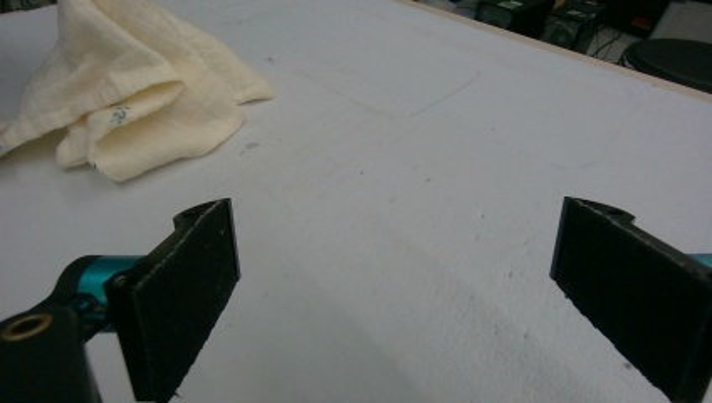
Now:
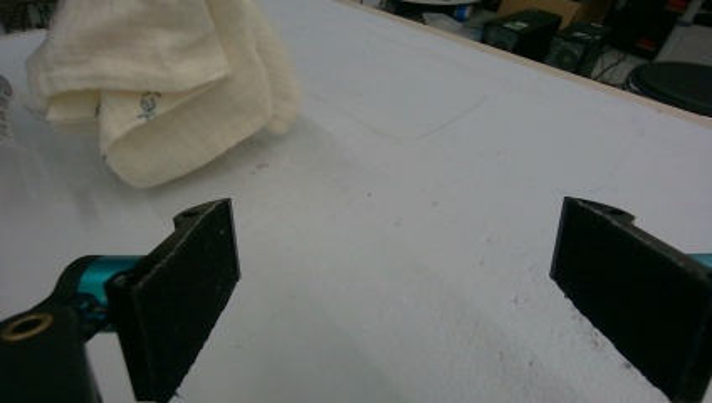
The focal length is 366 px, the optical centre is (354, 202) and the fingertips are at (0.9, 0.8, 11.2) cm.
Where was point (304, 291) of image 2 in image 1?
[297, 269]
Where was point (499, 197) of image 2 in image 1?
[493, 172]
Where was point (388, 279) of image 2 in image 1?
[382, 256]
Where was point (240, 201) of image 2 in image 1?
[230, 180]
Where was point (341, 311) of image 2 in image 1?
[335, 288]
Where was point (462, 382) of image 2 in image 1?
[457, 355]
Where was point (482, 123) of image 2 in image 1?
[476, 99]
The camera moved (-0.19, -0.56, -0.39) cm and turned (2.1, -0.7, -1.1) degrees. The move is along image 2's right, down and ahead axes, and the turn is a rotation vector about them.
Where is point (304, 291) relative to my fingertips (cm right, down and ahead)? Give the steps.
Match in image 1: (297, 269)
Lens distortion: small
Without the rotation = (297, 269) rotated by (-2.1, 0.7, 1.1) degrees = (300, 282)
Disparity in y = 282 - 291 = -9 px, too small to triangulate
Depth ~ 19.2 cm
Right of the camera = (x - centre x) * depth / focal length = (304 - 354) * 19.2 / 366 = -2.6 cm
Down from the camera = (y - centre y) * depth / focal length = (291 - 202) * 19.2 / 366 = 4.7 cm
From the fingertips = (right, down, depth) - fingertips = (-2.6, 4.7, 19.2) - (0.9, 0.8, 11.2) = (-3.5, 3.9, 8.0) cm
Between the fingers? no
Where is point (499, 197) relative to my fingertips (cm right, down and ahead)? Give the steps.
Match in image 1: (493, 172)
Lens distortion: small
Without the rotation = (493, 172) rotated by (-2.1, 0.7, 1.1) degrees = (498, 188)
Disparity in y = 188 - 197 = -9 px, too small to triangulate
Depth ~ 25.4 cm
Right of the camera = (x - centre x) * depth / focal length = (499 - 354) * 25.4 / 366 = 10.1 cm
Down from the camera = (y - centre y) * depth / focal length = (197 - 202) * 25.4 / 366 = -0.3 cm
From the fingertips = (right, down, depth) - fingertips = (10.1, -0.3, 25.4) - (0.9, 0.8, 11.2) = (9.2, -1.1, 14.2) cm
Between the fingers? no
